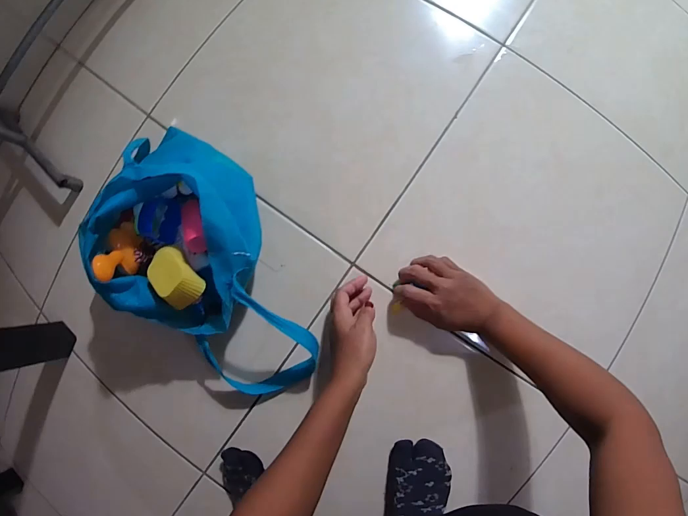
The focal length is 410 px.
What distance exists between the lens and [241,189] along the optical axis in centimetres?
48.0

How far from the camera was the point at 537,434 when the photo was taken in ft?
1.63

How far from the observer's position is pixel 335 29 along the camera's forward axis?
1.771ft

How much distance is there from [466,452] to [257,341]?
33.1 cm

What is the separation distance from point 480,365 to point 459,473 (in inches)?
6.62

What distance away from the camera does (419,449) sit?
49.7 centimetres

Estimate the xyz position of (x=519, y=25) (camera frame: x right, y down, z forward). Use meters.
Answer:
(0.275, -0.360, 0.513)

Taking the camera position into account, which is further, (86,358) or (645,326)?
(86,358)

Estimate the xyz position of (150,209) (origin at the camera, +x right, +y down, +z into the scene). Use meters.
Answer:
(-0.232, -0.054, 0.443)

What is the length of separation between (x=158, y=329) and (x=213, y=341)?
92 mm

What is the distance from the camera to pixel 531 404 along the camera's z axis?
1.644 ft

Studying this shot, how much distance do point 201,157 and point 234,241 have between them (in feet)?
0.39

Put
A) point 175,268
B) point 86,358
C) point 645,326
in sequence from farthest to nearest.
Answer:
point 86,358 → point 645,326 → point 175,268

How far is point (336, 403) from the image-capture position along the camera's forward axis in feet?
1.31

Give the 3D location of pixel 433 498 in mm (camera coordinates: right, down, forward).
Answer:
(117, 331, 474)

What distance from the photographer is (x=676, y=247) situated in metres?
0.48

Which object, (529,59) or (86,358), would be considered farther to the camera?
(86,358)

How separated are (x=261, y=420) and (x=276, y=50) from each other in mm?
536

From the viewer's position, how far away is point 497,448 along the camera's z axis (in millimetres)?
505

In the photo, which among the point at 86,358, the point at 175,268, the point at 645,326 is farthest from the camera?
the point at 86,358

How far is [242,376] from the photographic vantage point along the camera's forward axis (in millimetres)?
543

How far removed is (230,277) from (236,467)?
276mm
